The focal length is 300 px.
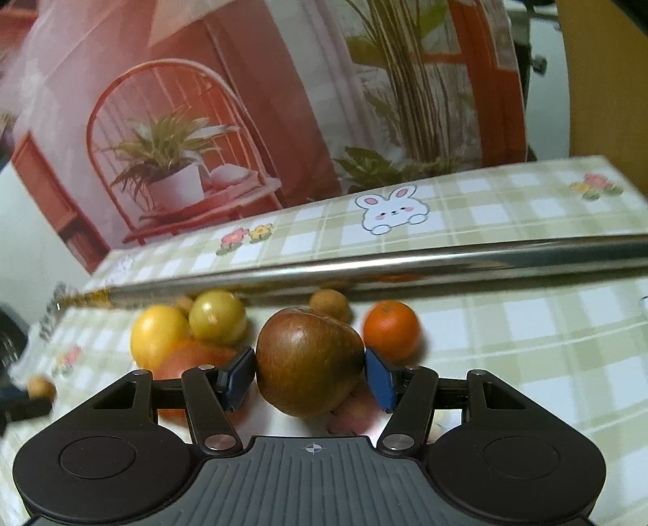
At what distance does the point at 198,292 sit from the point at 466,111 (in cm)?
55.1

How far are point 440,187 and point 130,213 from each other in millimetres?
747

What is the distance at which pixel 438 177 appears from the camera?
35.9 centimetres

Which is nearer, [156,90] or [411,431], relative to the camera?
[411,431]

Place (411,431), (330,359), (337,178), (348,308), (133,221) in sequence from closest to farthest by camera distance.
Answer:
(411,431)
(330,359)
(348,308)
(337,178)
(133,221)

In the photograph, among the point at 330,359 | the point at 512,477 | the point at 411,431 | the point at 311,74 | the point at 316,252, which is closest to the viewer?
the point at 512,477

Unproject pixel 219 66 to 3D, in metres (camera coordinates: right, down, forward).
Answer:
(-0.173, -0.407, 0.443)

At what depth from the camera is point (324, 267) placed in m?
0.253

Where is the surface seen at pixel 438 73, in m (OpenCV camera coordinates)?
(0.227, -0.378, 0.412)

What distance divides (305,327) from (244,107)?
538 mm

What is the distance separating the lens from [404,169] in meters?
0.568

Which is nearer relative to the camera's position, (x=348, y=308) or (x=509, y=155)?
(x=348, y=308)

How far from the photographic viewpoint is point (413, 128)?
502 millimetres

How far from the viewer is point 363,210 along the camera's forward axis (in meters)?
0.355

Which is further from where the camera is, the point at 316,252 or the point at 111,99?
the point at 111,99

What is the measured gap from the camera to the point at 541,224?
23.2 cm

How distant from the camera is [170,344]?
0.249 metres

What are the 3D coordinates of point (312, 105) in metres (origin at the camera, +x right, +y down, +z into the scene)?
(0.000, -0.333, 0.498)

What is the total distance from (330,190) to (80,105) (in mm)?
651

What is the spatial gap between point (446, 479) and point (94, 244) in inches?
41.14

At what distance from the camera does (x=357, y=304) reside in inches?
9.76

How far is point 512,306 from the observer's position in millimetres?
191

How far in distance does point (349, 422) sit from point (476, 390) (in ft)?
0.412
